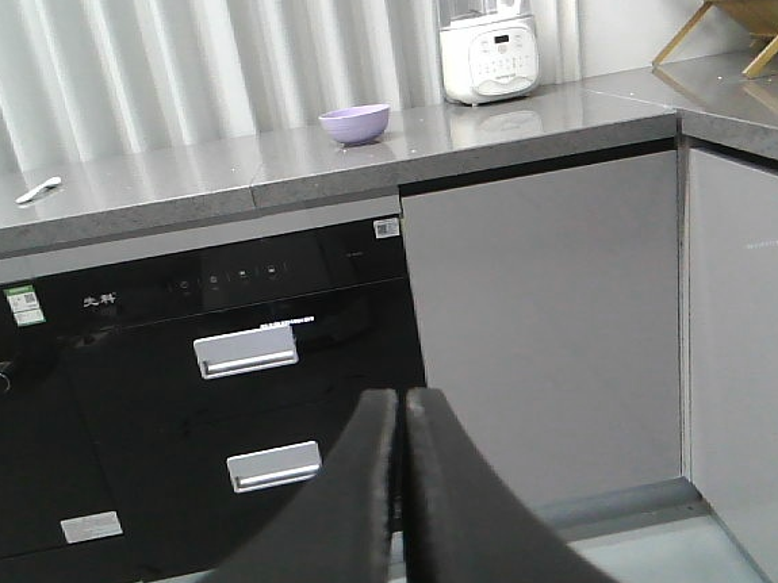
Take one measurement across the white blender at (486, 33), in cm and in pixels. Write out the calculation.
Physical size ≈ 20.7 cm
Edges: (440, 38), (534, 28)
Size in the image = √((534 - 440)² + (38 - 28)²) = 95 px
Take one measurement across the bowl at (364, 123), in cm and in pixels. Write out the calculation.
Physical size ≈ 11.3 cm
Edges: (325, 130), (387, 120)
Size in the image = √((387 - 325)² + (130 - 120)²) = 63 px
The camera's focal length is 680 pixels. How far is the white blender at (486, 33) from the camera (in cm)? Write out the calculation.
Distance = focal length · physical size / size in the image = 680 · 20.7 / 95 = 148.2 cm
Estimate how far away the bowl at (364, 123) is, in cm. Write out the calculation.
Distance = focal length · physical size / size in the image = 680 · 11.3 / 63 = 122.0 cm
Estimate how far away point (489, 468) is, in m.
0.092
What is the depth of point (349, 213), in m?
1.100
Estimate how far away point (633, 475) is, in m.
1.348
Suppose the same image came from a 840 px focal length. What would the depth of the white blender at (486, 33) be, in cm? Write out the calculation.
Distance = focal length · physical size / size in the image = 840 · 20.7 / 95 = 183.0 cm
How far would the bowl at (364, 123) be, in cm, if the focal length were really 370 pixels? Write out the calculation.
Distance = focal length · physical size / size in the image = 370 · 11.3 / 63 = 66.4 cm
